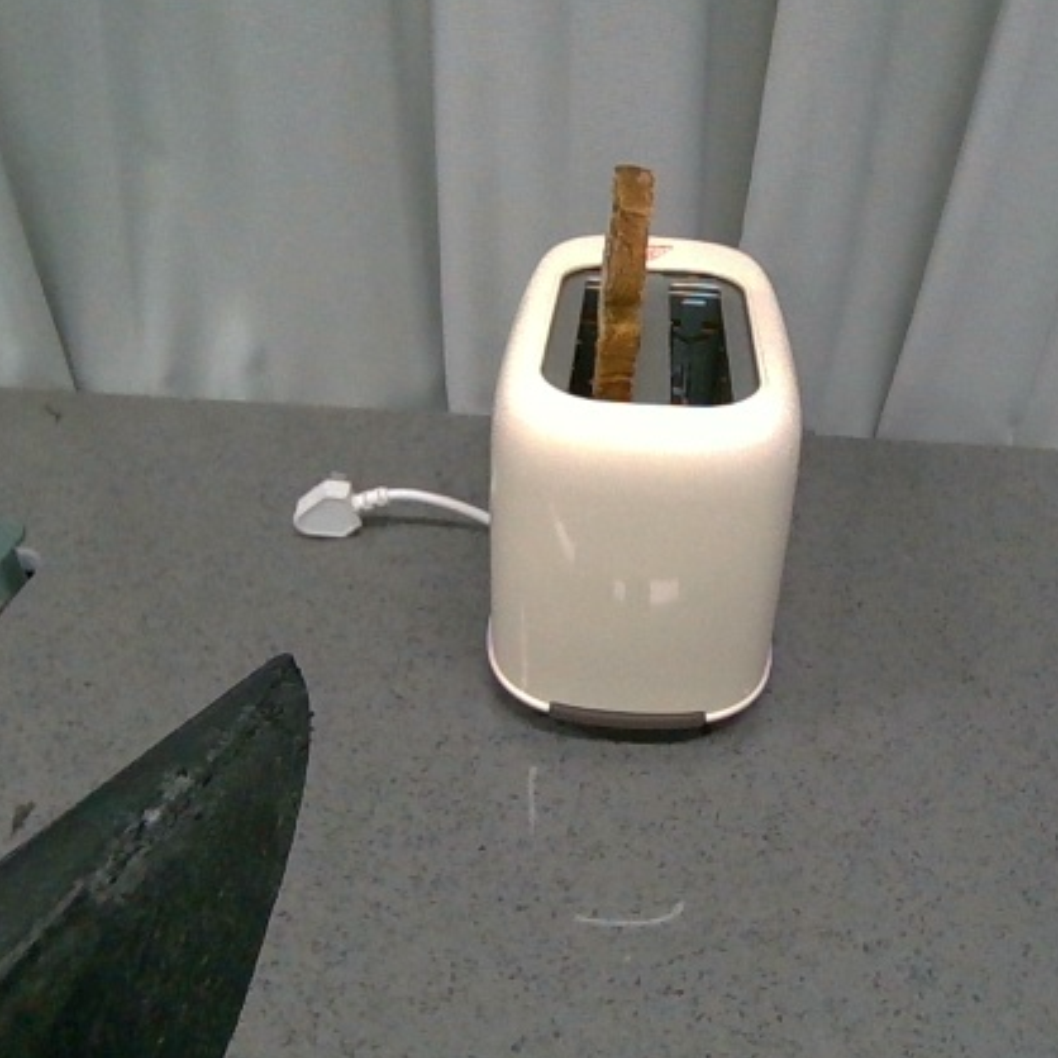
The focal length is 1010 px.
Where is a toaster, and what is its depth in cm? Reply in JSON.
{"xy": [646, 497], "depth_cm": 38.9}
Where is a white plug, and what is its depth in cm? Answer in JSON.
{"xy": [332, 507], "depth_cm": 57.5}
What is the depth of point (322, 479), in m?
0.632
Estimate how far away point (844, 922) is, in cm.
39.0
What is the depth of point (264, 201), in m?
0.637
